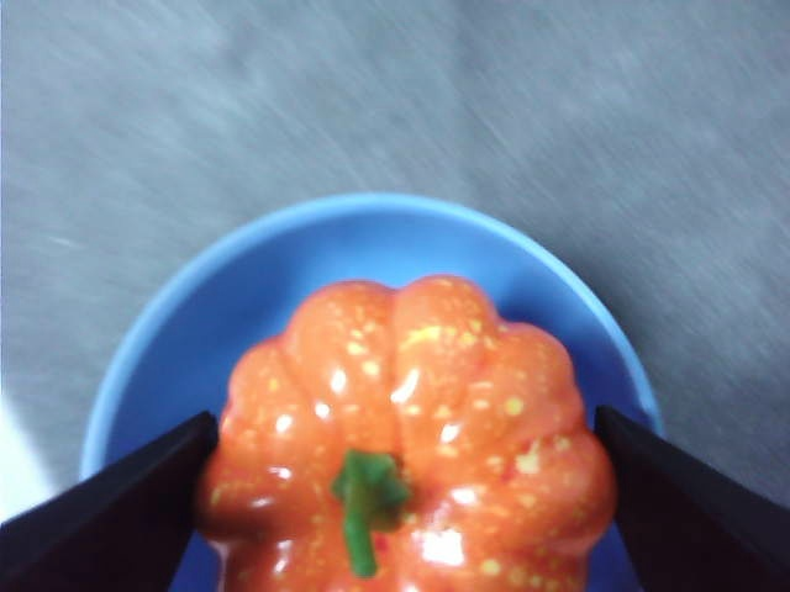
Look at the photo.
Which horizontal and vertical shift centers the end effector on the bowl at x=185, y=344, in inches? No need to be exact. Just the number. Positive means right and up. [-2, +0]
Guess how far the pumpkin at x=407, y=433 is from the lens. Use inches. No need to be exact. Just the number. 4
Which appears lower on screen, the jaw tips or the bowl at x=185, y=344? the jaw tips
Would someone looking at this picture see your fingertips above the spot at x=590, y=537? yes
